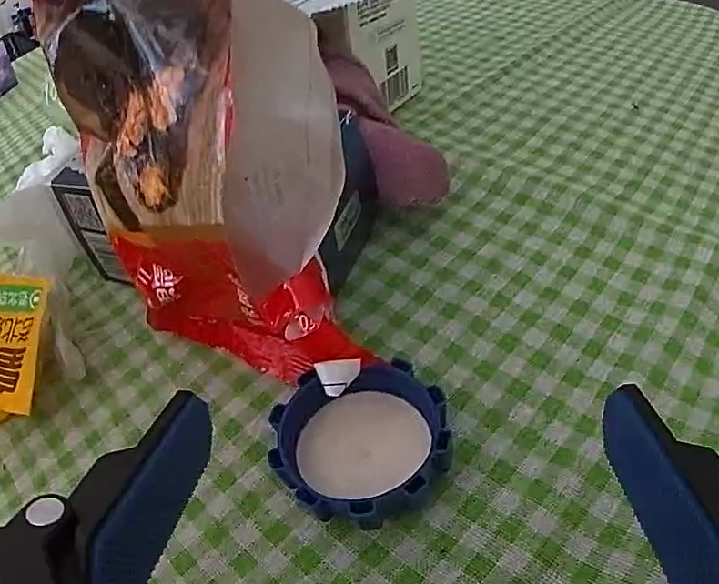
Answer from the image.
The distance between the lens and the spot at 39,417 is 20.4 cm.
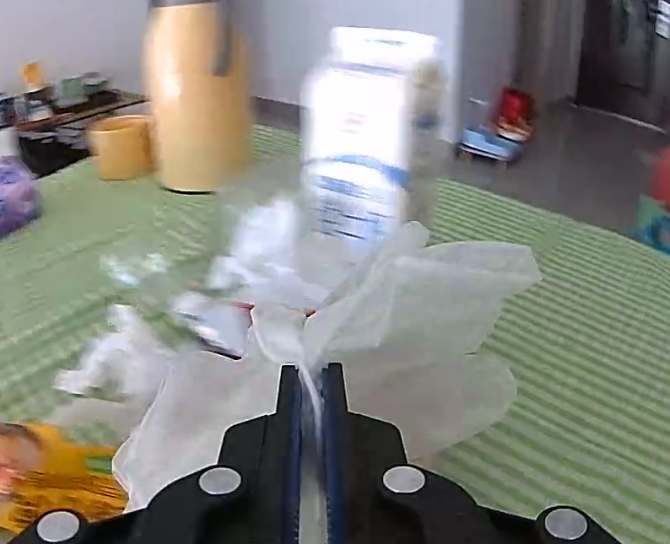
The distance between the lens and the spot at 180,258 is 51.9 cm.
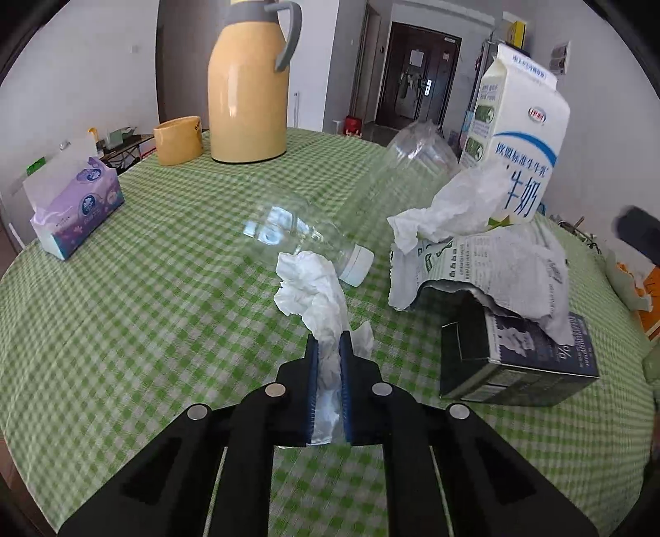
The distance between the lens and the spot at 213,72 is 25.6 cm.
